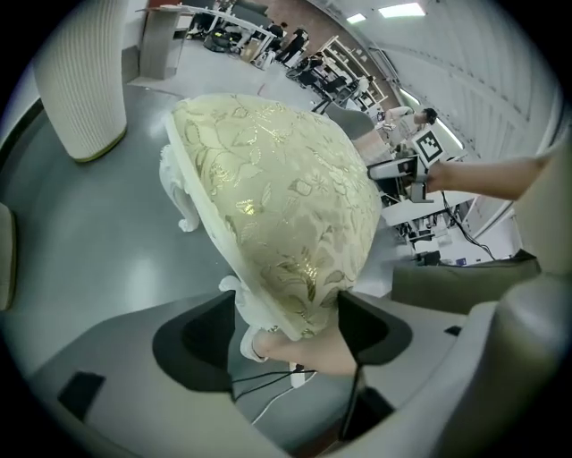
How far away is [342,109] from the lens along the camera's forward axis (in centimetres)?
84.3

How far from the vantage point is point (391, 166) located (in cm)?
22.9

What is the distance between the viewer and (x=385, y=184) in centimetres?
30.5

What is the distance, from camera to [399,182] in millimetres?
273

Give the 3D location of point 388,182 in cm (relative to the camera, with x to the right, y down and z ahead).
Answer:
(25.9, -11.8, 29.6)

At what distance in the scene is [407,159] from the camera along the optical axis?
0.212 meters

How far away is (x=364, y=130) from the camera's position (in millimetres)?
943

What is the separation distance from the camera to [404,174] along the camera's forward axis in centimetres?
22.3

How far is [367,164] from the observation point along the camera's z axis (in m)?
1.285

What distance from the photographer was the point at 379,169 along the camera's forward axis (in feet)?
0.799
